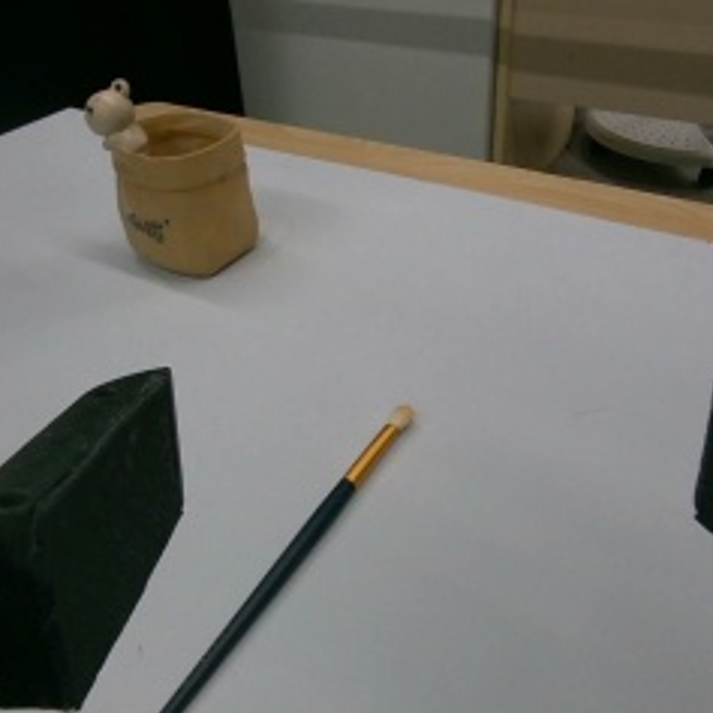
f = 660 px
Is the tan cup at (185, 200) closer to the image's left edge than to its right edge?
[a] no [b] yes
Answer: [b] yes
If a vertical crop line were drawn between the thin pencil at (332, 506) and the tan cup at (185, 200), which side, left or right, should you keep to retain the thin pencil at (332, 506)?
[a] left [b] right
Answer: [b] right
